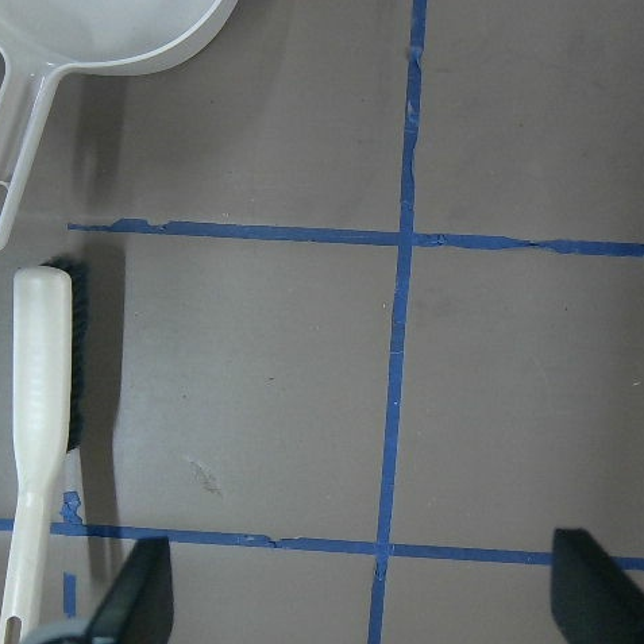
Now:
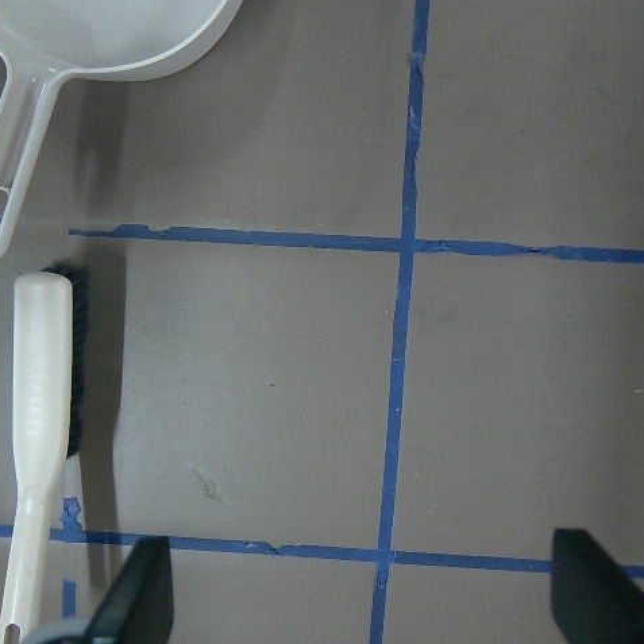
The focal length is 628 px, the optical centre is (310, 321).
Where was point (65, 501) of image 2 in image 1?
[65, 495]
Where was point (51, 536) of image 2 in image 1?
[52, 530]
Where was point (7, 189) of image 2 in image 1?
[6, 183]
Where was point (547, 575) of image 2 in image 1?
[546, 568]
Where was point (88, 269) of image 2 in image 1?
[87, 263]
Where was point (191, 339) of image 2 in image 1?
[190, 333]
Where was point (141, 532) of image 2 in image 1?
[141, 526]
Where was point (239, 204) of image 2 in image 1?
[238, 198]
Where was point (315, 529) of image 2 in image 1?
[314, 522]
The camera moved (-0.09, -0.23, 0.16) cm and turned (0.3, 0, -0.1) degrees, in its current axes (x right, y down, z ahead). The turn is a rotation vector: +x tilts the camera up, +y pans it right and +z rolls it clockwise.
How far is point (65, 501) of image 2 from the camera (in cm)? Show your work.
Same point in image 1: (65, 495)
Lens distortion: small
Corrected for the turn = (65, 495) rotated by (-0.3, 0, 0.1) degrees = (64, 498)
Shift in y = 498 - 501 = -3 px, too small to triangulate
Depth ≈ 48.8 cm
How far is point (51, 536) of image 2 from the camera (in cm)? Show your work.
Same point in image 1: (52, 530)
Lens distortion: small
Corrected for the turn = (52, 530) rotated by (-0.3, 0, 0.1) degrees = (51, 533)
Shift in y = 533 - 536 = -3 px, too small to triangulate
Depth ≈ 49.1 cm
